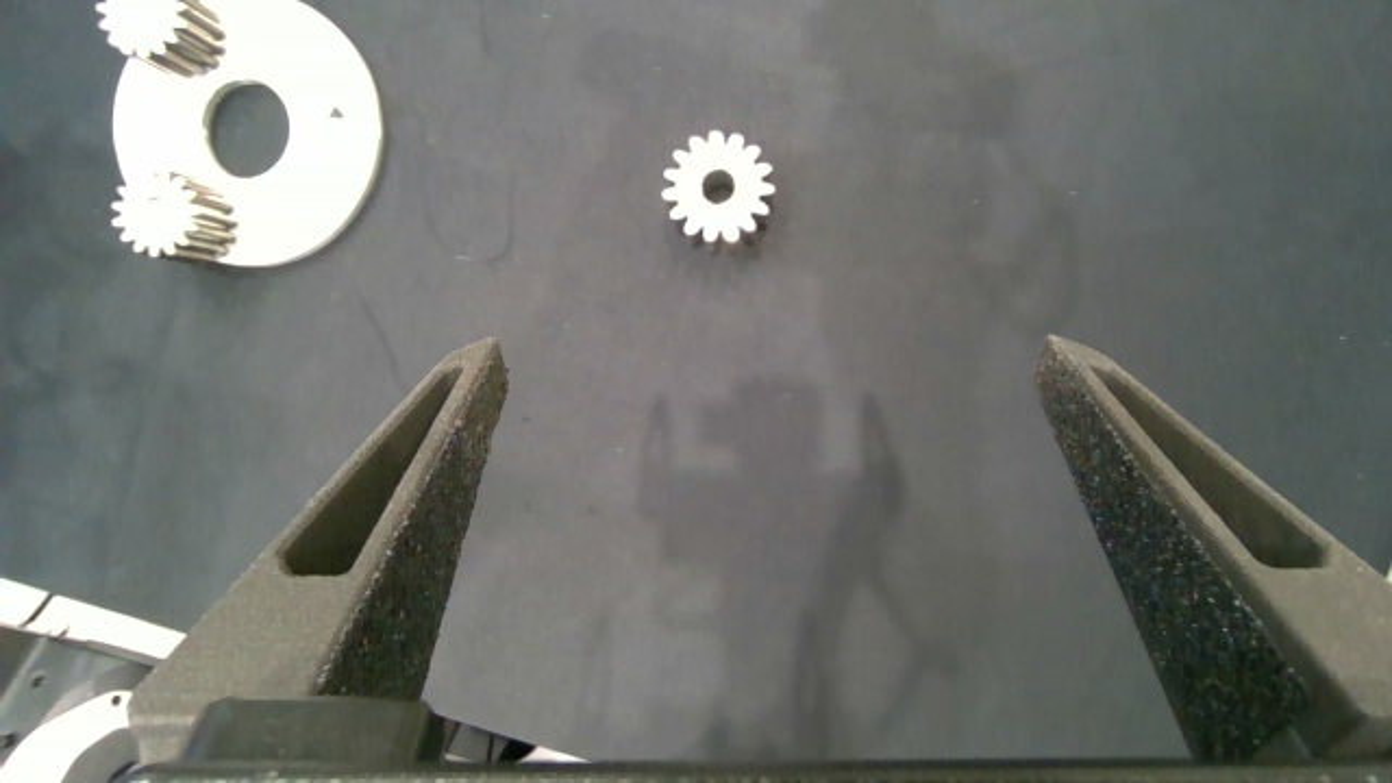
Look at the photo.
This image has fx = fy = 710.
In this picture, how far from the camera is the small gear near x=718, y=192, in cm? about 34.0 centimeters
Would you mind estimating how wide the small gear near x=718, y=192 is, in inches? about 1.7 inches
